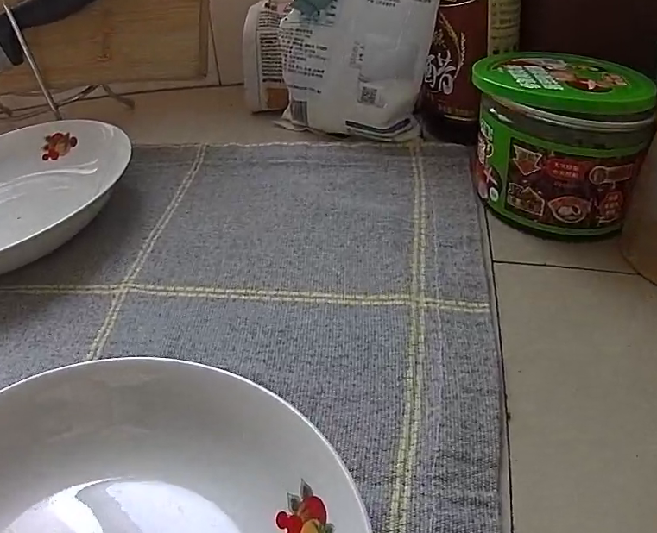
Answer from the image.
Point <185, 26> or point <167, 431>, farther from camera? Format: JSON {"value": "point <185, 26>"}
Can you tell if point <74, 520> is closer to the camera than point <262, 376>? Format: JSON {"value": true}
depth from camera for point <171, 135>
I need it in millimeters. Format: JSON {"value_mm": 475}
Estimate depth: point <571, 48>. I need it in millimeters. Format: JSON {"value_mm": 383}
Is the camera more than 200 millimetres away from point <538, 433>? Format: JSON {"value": true}
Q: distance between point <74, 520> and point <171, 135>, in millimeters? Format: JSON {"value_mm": 333}
